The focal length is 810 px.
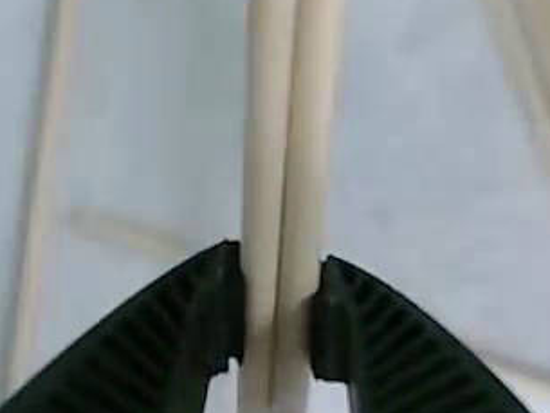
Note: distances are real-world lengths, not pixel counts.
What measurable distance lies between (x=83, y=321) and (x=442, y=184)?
110 mm

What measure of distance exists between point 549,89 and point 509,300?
0.209 ft

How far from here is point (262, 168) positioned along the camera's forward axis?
12.4 centimetres

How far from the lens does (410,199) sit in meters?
0.24

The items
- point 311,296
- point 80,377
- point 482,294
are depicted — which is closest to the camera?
point 80,377

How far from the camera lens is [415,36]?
9.41 inches

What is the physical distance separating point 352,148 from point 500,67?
0.05 m

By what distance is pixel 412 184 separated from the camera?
236 millimetres

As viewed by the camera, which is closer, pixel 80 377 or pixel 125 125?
pixel 80 377

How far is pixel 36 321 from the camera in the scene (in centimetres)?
23.6

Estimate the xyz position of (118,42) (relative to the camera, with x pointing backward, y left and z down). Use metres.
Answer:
(-0.241, 0.046, -0.048)

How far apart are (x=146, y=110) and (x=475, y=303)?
0.363 feet

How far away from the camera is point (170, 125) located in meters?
0.24

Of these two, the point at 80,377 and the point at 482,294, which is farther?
the point at 482,294

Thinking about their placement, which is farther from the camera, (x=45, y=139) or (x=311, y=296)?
(x=45, y=139)

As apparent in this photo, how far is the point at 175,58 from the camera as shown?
0.24 metres

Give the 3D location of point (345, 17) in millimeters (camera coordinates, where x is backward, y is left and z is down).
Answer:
(-240, -21, -57)

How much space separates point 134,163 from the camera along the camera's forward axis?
239 mm

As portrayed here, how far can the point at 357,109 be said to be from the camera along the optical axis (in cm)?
23.8

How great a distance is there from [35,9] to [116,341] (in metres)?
0.16

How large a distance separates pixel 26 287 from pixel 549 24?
17.1 cm

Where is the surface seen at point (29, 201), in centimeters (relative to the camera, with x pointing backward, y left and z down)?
(-23.8, 7.0, -0.2)

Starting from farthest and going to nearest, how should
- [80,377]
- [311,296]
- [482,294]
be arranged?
[482,294], [311,296], [80,377]
